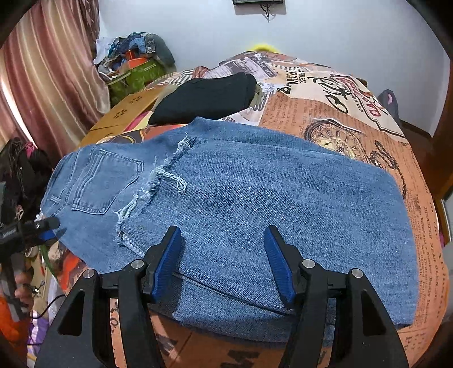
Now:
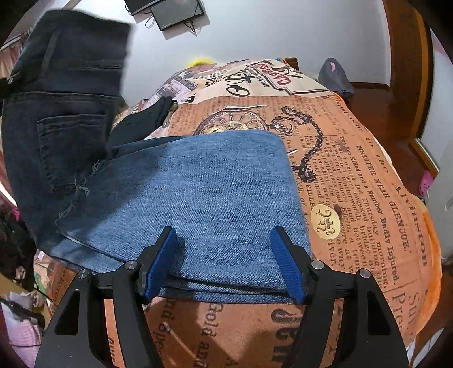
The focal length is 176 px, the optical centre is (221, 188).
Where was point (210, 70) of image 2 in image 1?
[289, 62]
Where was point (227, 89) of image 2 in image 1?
[327, 97]
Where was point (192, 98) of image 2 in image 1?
[288, 89]
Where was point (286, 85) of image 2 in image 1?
[377, 118]
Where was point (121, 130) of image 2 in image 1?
[192, 93]
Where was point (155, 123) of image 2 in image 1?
[244, 101]
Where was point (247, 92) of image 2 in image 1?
[345, 110]
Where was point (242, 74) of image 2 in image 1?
[335, 85]
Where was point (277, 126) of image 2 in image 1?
[376, 162]
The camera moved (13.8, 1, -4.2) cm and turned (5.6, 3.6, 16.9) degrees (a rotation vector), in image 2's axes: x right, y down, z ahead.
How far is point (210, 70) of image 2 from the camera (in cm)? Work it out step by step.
Match in image 1: (289, 62)
Lens distortion: too large to triangulate
Depth ≈ 64.4 cm
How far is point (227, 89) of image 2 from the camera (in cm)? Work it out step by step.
Match in image 1: (327, 97)
Lens distortion: too large to triangulate
Depth ≈ 38.0 cm
